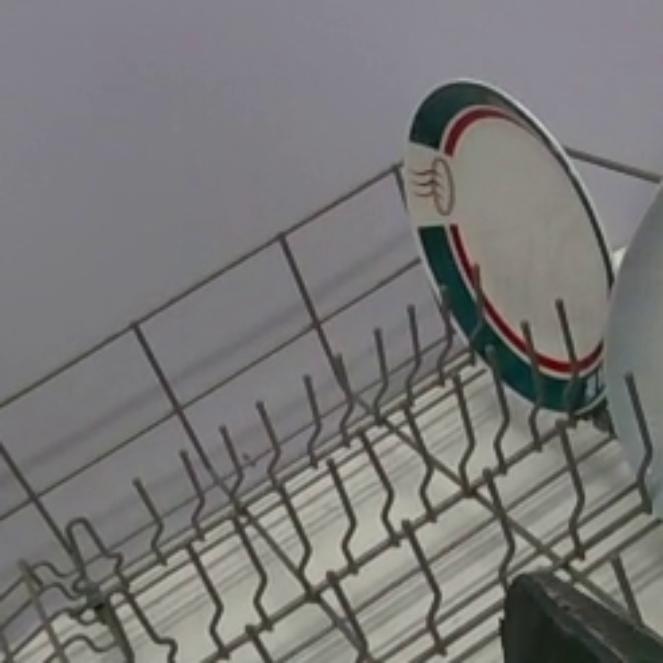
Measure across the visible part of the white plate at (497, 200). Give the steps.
Actual size ≈ 19.9 cm
Edge pixels: (457, 82), (570, 411)
Size in pixels = √((570 − 457)² + (411 − 82)²) = 348 px
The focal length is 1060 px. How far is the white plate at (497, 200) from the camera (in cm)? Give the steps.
Depth = focal length × actual size ÷ size in pixels = 1060 × 19.9 ÷ 348 = 60.6 cm
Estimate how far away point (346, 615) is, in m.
0.598
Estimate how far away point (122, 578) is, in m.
0.686
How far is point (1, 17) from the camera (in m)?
0.562
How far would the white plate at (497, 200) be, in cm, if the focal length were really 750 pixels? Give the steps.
Depth = focal length × actual size ÷ size in pixels = 750 × 19.9 ÷ 348 = 42.9 cm
